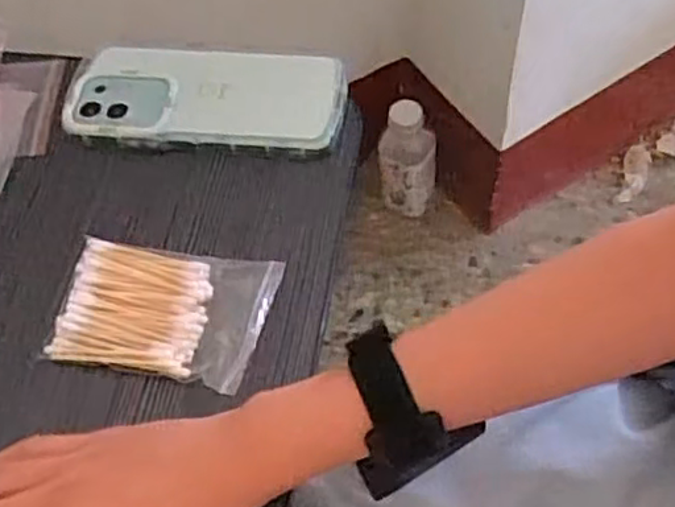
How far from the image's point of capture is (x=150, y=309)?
0.425 metres

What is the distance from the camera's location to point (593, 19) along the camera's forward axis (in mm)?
811

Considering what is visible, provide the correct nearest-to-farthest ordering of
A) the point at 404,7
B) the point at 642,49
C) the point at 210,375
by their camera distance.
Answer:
the point at 210,375 < the point at 404,7 < the point at 642,49

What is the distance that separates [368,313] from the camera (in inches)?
38.10

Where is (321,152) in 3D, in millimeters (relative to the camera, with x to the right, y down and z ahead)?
(-9, -61, 478)

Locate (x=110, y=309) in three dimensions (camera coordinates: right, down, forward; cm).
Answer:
(-11.9, 2.9, 42.7)

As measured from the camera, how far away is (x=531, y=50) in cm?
80.2

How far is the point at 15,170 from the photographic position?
0.493m

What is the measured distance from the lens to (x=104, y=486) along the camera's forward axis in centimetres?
35.0

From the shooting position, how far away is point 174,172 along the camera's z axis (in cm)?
49.2

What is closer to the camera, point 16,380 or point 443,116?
point 16,380

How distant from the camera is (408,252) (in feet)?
3.281

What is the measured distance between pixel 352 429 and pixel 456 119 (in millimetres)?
628

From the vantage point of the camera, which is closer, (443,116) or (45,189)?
(45,189)

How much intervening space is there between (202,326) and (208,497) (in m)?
0.097

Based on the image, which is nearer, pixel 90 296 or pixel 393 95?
pixel 90 296

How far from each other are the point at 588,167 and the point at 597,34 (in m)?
0.239

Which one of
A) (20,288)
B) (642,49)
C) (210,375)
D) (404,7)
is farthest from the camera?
(642,49)

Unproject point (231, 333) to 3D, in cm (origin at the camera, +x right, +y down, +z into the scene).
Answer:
(-5.4, 4.1, 41.0)

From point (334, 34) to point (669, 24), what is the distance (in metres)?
0.391

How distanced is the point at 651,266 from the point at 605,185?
741 millimetres

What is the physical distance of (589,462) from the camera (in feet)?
1.357

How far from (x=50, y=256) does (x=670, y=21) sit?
73.3 cm
